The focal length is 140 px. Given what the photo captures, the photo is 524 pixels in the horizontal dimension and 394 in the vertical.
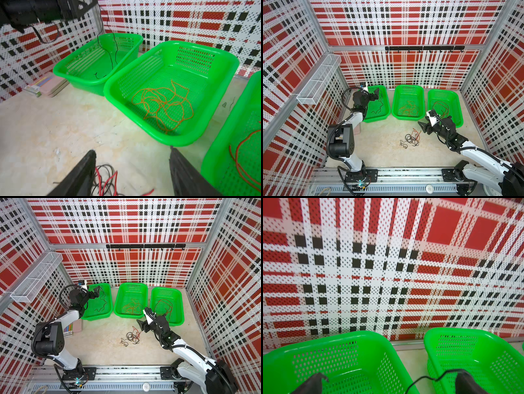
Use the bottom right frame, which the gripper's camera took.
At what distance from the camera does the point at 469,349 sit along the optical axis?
0.445m

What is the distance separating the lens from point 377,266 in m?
0.348

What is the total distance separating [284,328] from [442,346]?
0.450 metres

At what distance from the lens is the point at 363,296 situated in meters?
0.382

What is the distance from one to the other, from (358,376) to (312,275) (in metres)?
0.252

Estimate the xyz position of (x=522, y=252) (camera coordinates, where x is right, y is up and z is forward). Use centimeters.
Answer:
(39.7, 12.5, 44.9)

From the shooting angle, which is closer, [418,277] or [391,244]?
[391,244]

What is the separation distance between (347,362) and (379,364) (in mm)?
81

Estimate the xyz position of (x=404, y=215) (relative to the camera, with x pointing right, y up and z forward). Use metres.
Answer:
(0.023, 0.159, 0.305)

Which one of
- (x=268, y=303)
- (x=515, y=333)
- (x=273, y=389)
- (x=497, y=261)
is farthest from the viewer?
(x=515, y=333)

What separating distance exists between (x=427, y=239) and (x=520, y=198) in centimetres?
23.9

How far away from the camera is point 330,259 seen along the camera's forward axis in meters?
0.307

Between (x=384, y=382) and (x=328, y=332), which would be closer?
(x=384, y=382)

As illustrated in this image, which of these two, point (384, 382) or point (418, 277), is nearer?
point (384, 382)

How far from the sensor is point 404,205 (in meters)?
0.295

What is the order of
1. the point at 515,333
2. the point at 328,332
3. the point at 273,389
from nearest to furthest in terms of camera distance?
the point at 273,389, the point at 328,332, the point at 515,333

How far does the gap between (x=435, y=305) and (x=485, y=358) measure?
21.6cm

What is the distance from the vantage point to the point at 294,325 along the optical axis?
36.2 cm

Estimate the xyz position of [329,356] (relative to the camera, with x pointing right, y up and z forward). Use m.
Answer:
(-0.145, -0.130, 0.304)

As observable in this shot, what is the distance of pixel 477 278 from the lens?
1.521 ft

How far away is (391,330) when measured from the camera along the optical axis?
1.596ft

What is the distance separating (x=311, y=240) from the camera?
278mm

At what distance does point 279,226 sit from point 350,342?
255 mm
